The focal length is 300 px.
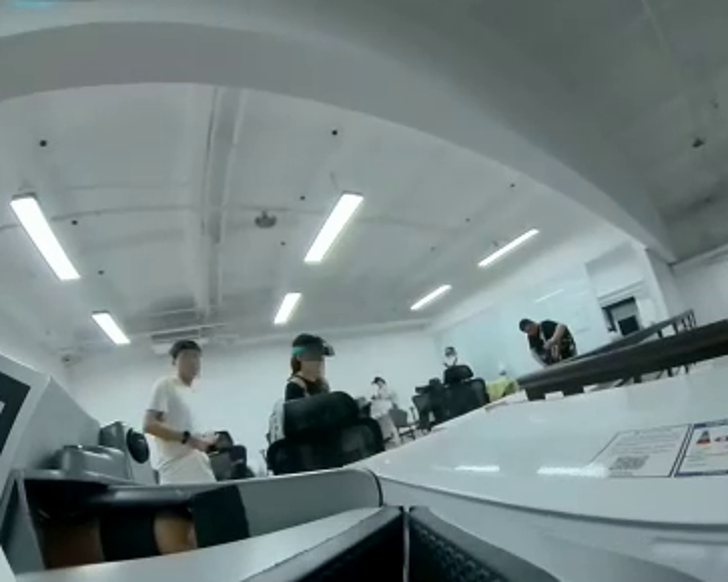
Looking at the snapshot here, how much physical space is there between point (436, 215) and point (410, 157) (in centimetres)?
121.2

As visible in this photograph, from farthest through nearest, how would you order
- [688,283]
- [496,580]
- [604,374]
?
[688,283], [604,374], [496,580]

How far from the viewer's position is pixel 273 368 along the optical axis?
5131 millimetres

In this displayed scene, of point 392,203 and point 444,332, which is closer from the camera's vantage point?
point 392,203

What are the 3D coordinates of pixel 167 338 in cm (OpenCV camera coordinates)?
(-323.2, 64.9, 465.3)

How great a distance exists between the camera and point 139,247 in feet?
10.715

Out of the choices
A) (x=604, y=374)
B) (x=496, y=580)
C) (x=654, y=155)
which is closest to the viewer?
(x=496, y=580)

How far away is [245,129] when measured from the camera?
2551mm

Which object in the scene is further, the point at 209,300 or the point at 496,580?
the point at 209,300

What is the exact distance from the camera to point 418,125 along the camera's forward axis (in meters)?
1.300

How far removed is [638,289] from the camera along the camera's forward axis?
335.4 cm

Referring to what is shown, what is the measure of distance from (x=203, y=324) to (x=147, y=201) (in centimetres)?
252.4

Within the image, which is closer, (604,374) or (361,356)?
(604,374)

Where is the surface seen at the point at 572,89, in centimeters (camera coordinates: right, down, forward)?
(164.4, -180.4, 206.0)

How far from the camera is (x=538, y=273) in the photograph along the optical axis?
4455 mm

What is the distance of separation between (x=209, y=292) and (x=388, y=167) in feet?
9.805

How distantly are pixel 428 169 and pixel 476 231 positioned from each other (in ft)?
5.162

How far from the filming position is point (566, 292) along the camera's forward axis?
407.4cm

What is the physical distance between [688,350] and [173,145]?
10.843 ft

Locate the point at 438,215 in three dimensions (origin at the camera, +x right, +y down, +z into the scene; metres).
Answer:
(1.027, -1.093, 4.280)

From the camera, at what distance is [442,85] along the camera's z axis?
3.848 ft

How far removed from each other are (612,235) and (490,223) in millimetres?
1854

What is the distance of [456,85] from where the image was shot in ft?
4.048
